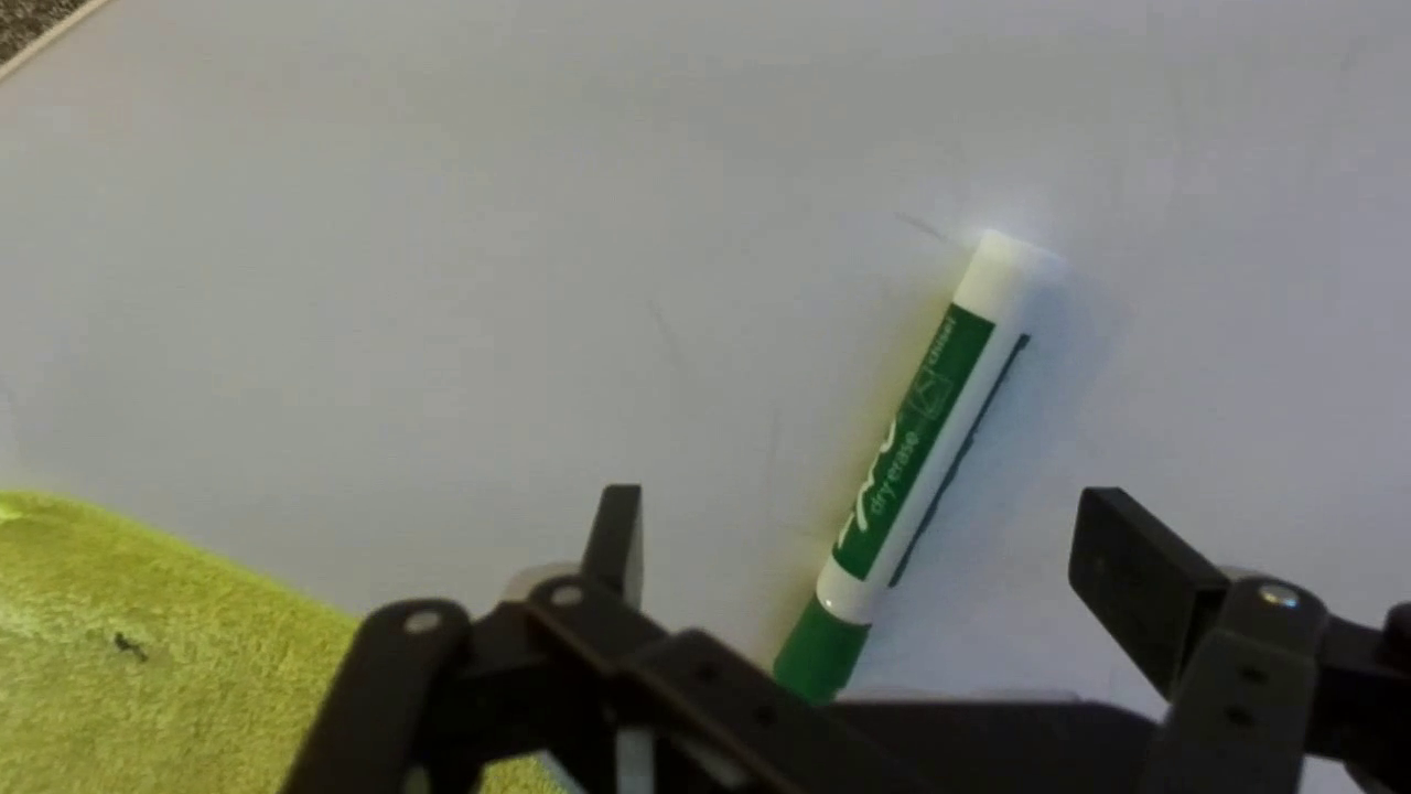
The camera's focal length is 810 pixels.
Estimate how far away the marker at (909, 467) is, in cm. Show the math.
Real size ≈ 1.7 cm
Opposite edges: (876, 451), (947, 485)
Apparent size = √((947 - 876)² + (485 - 451)²) = 79 px
Depth = focal length · real size / apparent size = 810 · 1.7 / 79 = 17.4 cm
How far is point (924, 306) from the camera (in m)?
0.18
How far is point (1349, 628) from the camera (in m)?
0.12
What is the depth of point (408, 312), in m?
0.18
